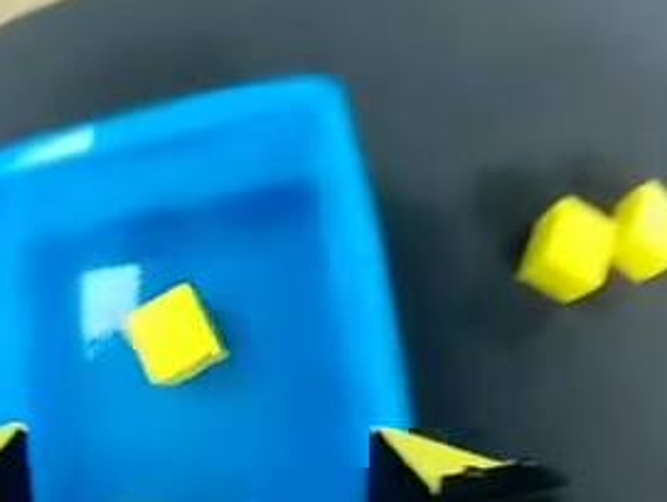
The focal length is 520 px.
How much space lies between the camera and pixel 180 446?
0.689ft

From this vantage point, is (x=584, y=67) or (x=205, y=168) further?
(x=584, y=67)

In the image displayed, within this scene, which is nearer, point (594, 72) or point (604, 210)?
point (604, 210)

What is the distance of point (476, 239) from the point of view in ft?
0.79

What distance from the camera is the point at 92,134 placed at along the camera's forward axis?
0.17 metres

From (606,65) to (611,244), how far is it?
131 mm

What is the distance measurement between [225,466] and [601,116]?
0.27 metres

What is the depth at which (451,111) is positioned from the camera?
25.9 cm

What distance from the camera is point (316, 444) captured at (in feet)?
0.70

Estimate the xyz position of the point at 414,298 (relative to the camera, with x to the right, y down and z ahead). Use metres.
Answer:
(0.037, 0.021, 0.233)

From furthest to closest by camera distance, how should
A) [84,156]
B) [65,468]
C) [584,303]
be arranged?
[584,303], [65,468], [84,156]

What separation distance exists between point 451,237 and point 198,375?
0.13 m

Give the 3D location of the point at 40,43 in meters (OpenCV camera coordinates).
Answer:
(-0.177, -0.134, 0.269)

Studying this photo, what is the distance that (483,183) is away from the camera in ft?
0.82

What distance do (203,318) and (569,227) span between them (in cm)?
16.3

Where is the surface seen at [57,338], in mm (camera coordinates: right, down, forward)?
(-129, 43, 220)

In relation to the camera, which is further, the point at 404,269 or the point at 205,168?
the point at 404,269

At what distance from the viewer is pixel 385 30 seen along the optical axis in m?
0.27

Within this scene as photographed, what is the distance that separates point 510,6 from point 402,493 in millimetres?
285

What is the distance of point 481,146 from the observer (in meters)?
0.25

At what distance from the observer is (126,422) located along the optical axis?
21.1 centimetres

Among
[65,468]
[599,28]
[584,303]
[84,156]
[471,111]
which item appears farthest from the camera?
[599,28]

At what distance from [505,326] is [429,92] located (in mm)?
122
